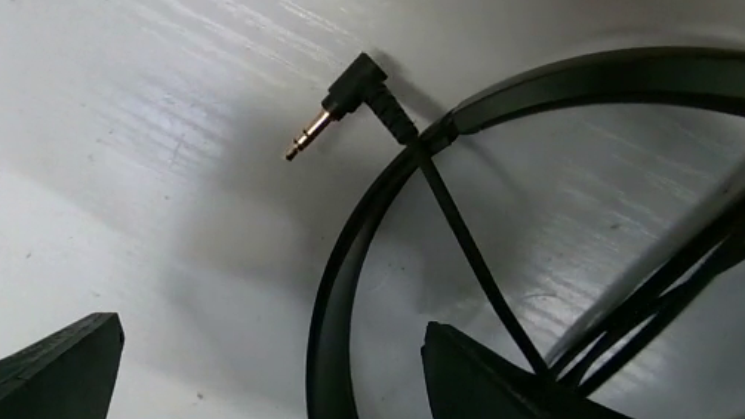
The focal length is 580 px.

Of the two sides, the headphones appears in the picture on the right.
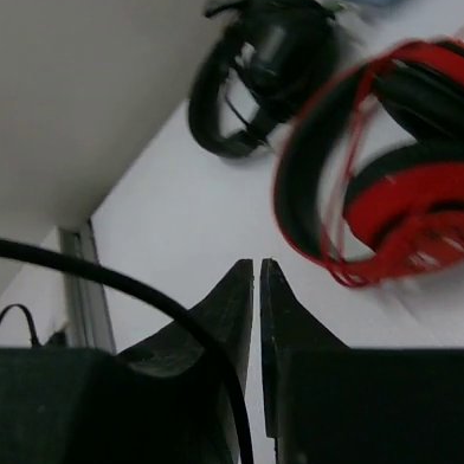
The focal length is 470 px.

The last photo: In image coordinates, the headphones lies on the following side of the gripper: right.
